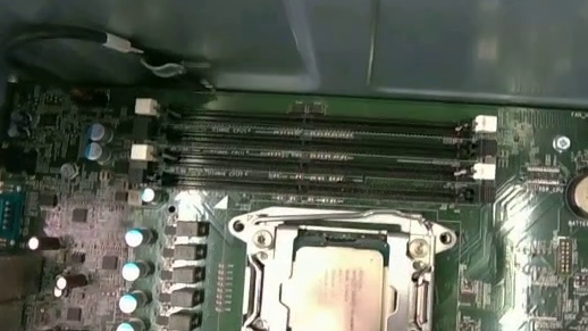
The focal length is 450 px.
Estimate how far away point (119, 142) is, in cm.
21.0
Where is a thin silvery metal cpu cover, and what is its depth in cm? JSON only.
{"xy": [341, 228], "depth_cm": 20.2}
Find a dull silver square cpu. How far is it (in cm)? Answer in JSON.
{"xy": [334, 296], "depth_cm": 19.5}
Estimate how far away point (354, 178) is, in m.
0.205
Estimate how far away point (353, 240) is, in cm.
20.1
